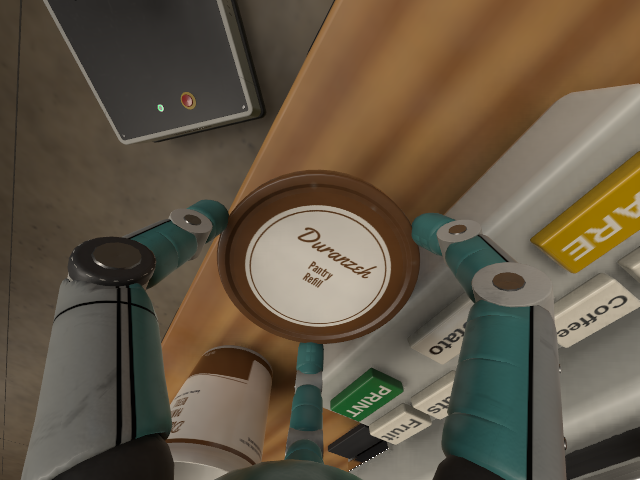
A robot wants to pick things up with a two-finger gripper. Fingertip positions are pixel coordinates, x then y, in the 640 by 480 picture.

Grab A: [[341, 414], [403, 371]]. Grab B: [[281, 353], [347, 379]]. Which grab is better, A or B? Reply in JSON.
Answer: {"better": "A", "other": "misses"}

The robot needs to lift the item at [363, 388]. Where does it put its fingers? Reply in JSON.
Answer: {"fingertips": [[338, 380], [389, 403]]}

